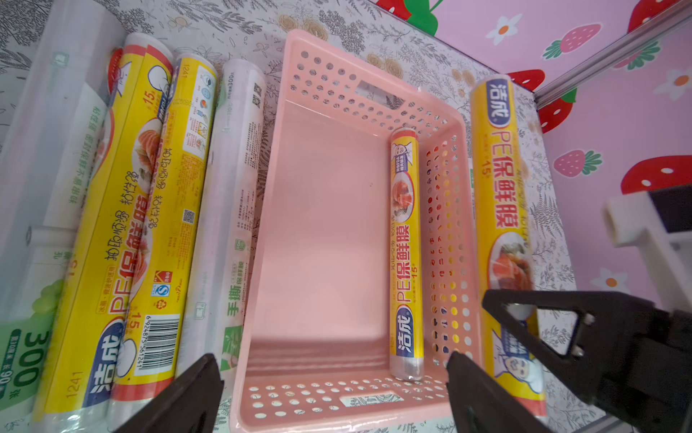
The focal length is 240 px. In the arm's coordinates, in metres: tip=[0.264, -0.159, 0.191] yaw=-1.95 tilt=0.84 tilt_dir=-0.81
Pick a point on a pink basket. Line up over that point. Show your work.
Pink basket: pixel (337, 412)
Spot straight below the gripper: (266, 322)
Offset right in the picture ≈ 0.047 m
Offset up in the picture ≈ -0.060 m
Picture right, in the arm's axes = (cos(yaw), sin(yaw)) = (cos(-1.95), sin(-1.95)) = (-0.370, -0.929)
Picture up, in the arm's axes = (-sin(yaw), cos(yaw)) = (0.929, -0.370)
Move = offset right × picture right + offset up × picture up = 0.047 × (-0.370, -0.929) + (-0.060) × (0.929, -0.370) = (-0.073, -0.021) m
Target = tip + move = (0.264, -0.159) + (-0.073, -0.021) = (0.191, -0.180) m
Length of the move = √((-0.073)² + (-0.021)²) = 0.076 m
Lined up before moving (within 0.02 m)? 0.076 ≥ 0.02, so no
